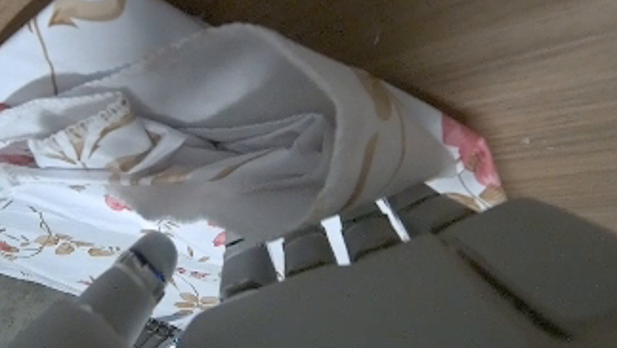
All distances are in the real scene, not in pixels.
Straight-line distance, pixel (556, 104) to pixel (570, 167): 50 millimetres.
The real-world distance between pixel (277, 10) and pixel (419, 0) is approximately 47 millimetres.
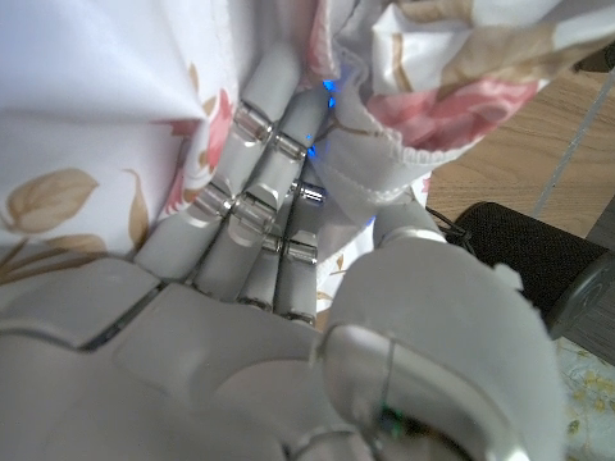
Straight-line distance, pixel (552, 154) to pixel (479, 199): 94 millimetres.
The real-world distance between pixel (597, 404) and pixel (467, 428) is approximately 789 millimetres.
